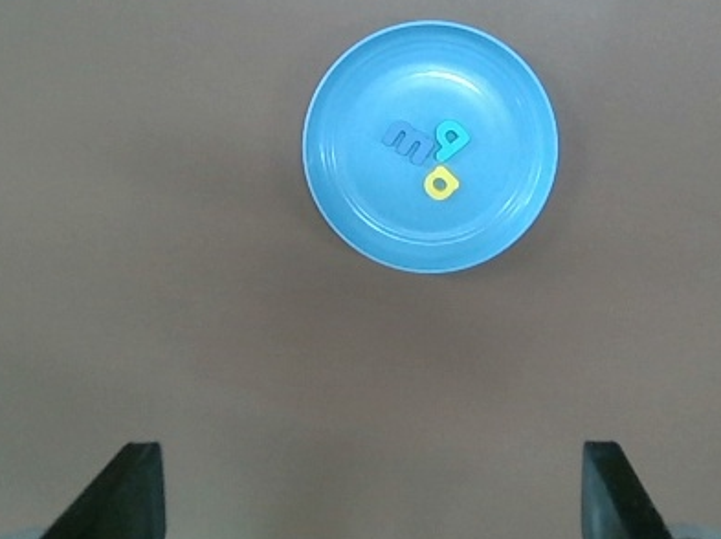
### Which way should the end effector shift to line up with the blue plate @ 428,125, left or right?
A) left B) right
B) right

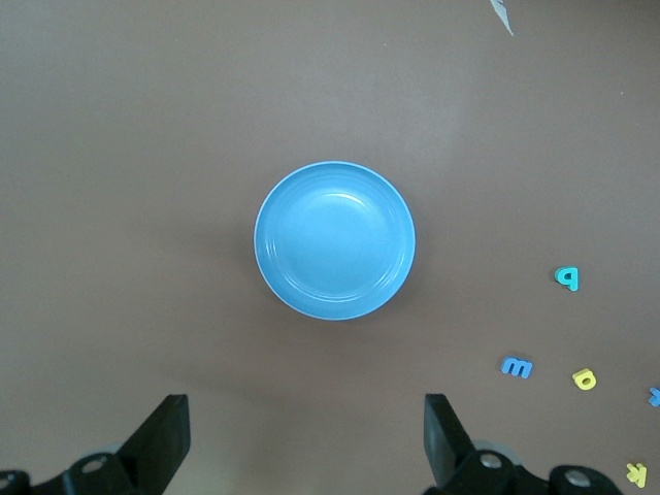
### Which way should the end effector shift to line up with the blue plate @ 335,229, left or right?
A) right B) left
A) right

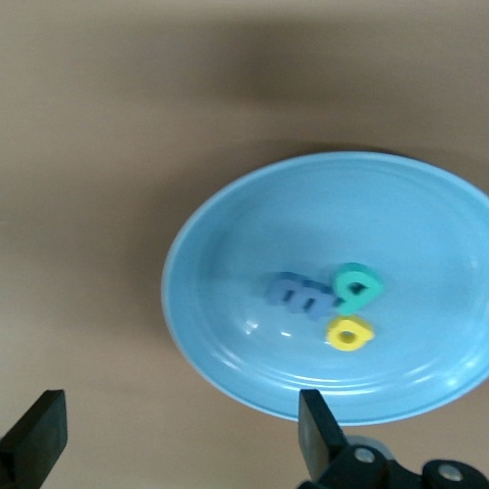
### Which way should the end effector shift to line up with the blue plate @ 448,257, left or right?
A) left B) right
B) right

